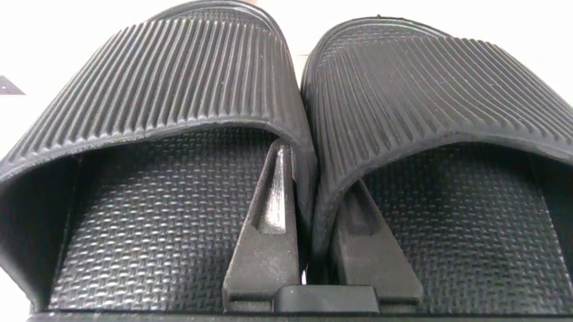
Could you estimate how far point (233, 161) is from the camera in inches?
5.25

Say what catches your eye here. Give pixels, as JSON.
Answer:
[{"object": "black slippers", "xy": [197, 98]}]
